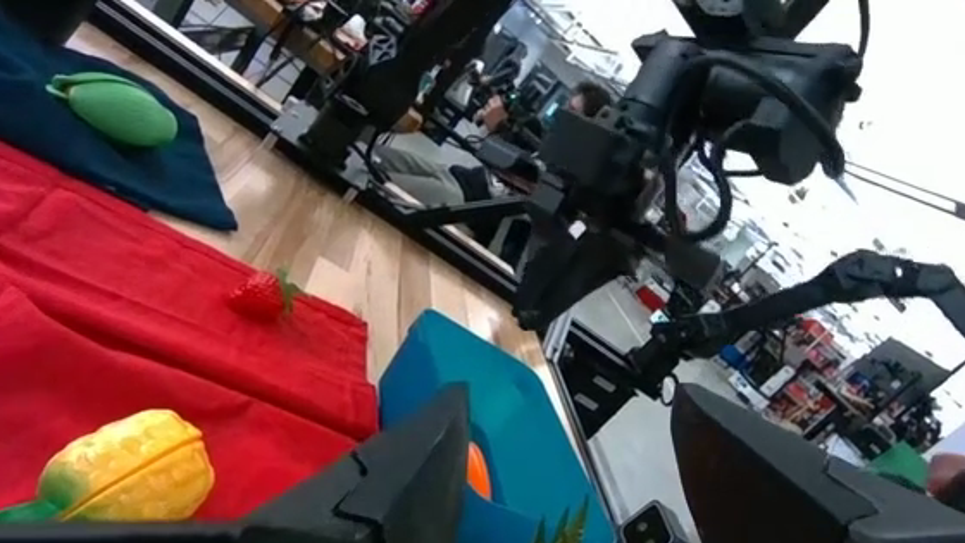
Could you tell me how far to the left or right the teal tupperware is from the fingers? left 4.3 centimeters
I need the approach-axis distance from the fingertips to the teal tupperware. about 33.3 centimeters
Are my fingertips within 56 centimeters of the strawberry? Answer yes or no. yes
